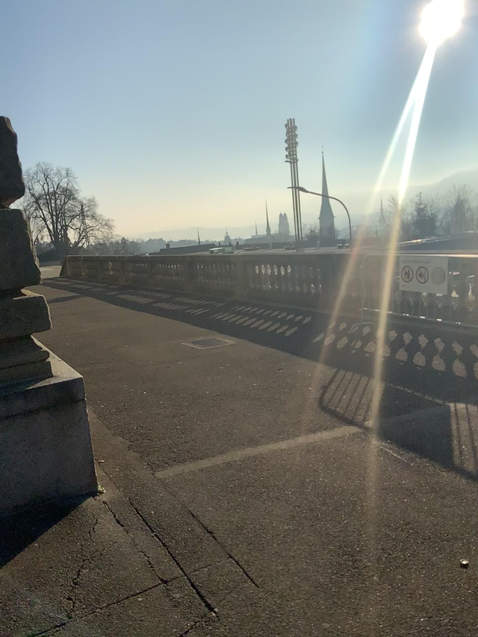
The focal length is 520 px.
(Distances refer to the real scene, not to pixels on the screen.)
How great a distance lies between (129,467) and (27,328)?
1.14m

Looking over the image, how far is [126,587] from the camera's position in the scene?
7.55 ft

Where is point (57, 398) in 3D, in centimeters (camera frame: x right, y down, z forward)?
(-104, 50, 302)

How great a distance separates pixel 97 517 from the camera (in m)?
2.88

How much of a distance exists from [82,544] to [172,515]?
0.48 metres

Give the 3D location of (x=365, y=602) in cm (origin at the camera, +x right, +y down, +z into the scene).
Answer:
(52, 119, 214)

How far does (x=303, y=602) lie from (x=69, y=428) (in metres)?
1.64

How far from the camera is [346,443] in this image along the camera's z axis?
3.65m

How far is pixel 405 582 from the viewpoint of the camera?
7.36 feet

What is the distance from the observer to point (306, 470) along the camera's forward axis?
129 inches

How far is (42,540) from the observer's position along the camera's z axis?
8.80 ft

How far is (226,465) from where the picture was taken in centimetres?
341

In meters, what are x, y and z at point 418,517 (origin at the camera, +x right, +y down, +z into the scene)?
(0.93, 1.07, 2.72)

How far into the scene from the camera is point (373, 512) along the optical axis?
9.12 ft

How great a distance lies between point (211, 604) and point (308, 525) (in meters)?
0.73

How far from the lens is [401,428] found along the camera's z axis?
400 cm
